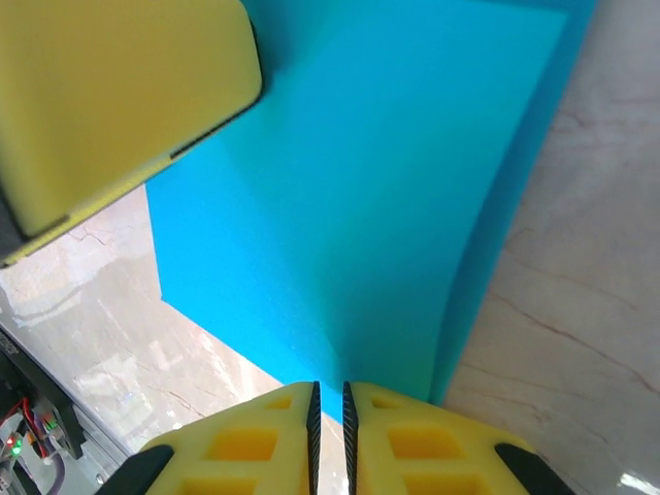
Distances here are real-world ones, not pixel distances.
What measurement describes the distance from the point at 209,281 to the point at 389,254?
2.36 inches

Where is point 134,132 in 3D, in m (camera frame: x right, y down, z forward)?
(-0.023, -0.014, 0.048)

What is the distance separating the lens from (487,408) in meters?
0.07

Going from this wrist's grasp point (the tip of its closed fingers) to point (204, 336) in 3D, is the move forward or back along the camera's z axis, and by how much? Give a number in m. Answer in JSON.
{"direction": "forward", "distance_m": 0.036}

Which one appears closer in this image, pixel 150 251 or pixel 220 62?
pixel 220 62

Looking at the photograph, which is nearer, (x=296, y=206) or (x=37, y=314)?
(x=296, y=206)

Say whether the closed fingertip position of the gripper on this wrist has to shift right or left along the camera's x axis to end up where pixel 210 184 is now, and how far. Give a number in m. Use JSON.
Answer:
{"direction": "left", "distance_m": 0.028}

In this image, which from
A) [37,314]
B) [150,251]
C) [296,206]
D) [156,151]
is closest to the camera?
[156,151]

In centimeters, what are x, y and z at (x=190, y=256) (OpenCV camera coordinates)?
(-3.8, 0.2, 11.4)

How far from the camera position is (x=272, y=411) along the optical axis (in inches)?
2.90

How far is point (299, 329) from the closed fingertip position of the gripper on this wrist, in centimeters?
1.8

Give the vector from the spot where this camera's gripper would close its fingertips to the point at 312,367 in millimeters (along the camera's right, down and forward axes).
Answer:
(-4, -6, 7)

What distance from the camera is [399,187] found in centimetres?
6.5

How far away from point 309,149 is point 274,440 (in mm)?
50

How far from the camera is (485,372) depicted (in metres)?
0.07

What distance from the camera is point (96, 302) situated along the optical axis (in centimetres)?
17.8

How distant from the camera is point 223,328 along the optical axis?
0.390 ft

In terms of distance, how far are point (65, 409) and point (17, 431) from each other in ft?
0.42

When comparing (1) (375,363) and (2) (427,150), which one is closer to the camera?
(2) (427,150)

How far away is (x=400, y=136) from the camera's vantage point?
0.203 feet

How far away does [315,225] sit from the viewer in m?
0.08

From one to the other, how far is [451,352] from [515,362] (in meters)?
0.01

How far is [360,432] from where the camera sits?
0.219 feet

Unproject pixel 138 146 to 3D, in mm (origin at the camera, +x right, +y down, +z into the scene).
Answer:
(-23, -12, 49)

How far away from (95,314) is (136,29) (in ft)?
0.56

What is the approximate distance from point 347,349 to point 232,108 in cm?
5.5

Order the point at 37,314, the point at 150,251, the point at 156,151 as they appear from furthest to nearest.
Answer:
1. the point at 37,314
2. the point at 150,251
3. the point at 156,151
